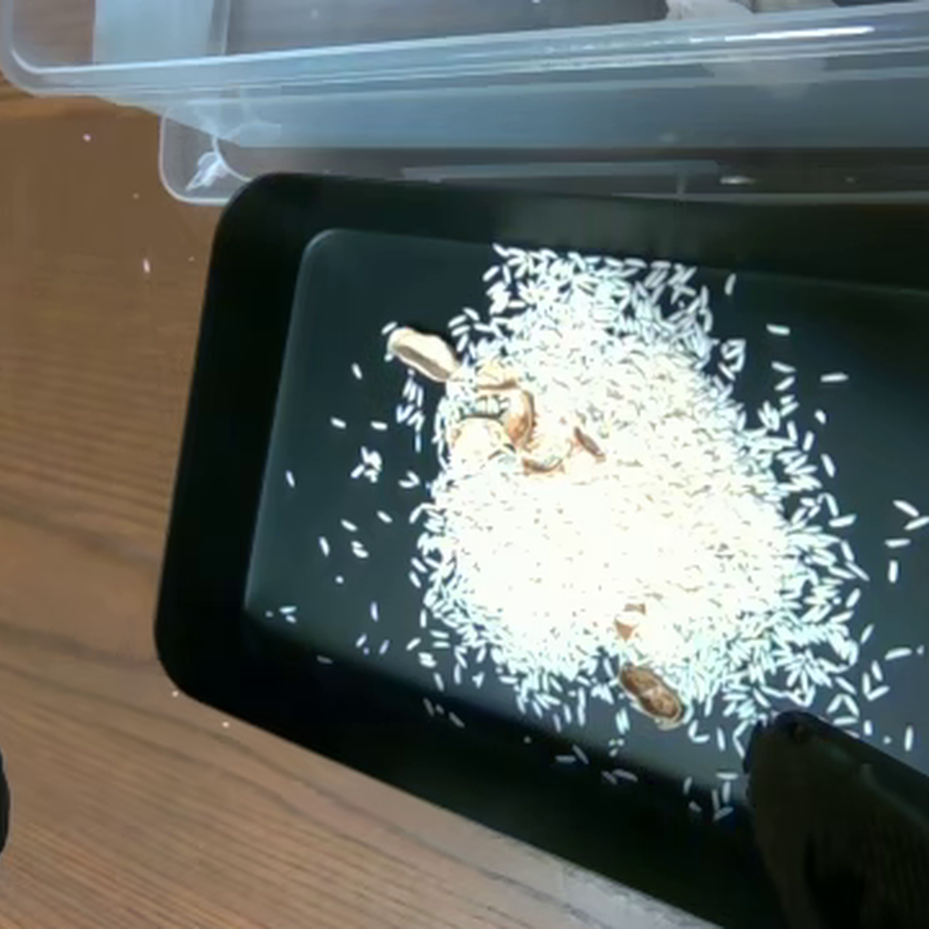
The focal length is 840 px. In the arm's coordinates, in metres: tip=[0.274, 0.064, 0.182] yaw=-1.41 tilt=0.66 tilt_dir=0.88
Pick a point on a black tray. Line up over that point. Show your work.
Black tray: pixel (249, 517)
Going straight down, the gripper lands at: (638, 585)
Offset right in the picture ~ -0.148 m
Offset up in the picture ~ 0.018 m
Picture right, in the arm's axes = (cos(yaw), sin(yaw)) = (cos(-1.41), sin(-1.41)) = (0.160, -0.987)
Picture up, in the arm's axes = (-sin(yaw), cos(yaw)) = (0.987, 0.160)
Move = offset right * picture right + offset up * picture up = -0.148 * (0.160, -0.987) + 0.018 * (0.987, 0.160) = (-0.006, 0.149) m
New position = tip + move = (0.274, 0.064) + (-0.006, 0.149) = (0.268, 0.213) m
Distance to move = sqrt((-0.006)**2 + 0.149**2) = 0.149 m
Lined up before the move (within 0.02 m)? 0.149 >= 0.02, so no
